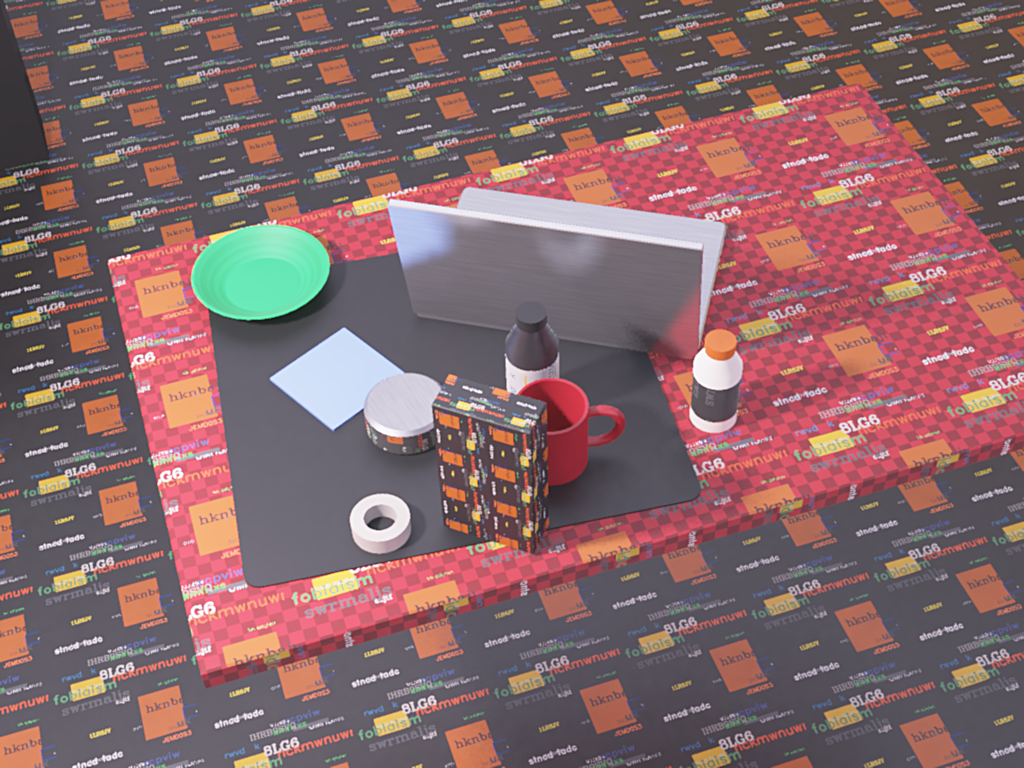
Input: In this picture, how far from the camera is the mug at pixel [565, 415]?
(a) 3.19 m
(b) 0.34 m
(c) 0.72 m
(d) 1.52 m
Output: (d) 1.52 m
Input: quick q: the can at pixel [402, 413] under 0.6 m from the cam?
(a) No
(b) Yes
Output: (a) No
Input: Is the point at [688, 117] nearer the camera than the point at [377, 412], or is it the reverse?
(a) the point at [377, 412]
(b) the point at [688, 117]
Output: (a) the point at [377, 412]
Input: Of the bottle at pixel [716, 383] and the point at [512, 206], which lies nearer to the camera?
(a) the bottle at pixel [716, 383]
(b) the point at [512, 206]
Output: (a) the bottle at pixel [716, 383]
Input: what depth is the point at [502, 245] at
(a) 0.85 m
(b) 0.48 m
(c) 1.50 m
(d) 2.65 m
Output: (c) 1.50 m
